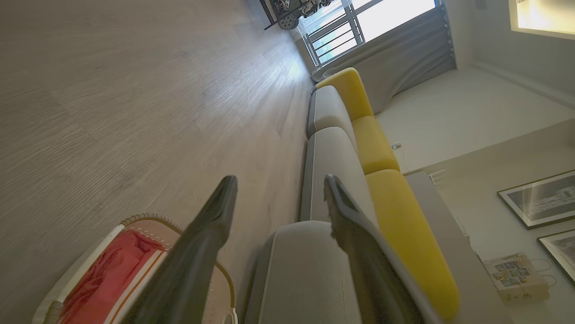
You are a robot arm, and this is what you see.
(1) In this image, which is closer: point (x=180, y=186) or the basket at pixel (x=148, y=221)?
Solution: The basket at pixel (x=148, y=221).
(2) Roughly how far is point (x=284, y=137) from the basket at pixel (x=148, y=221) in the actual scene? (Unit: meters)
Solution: 1.186m.
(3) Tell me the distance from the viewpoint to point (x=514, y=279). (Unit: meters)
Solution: 1.239m.
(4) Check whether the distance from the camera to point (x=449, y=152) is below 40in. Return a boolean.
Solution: False
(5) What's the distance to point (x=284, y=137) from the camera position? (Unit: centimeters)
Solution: 152.0cm.
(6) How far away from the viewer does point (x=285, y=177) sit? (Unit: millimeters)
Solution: 1304mm.
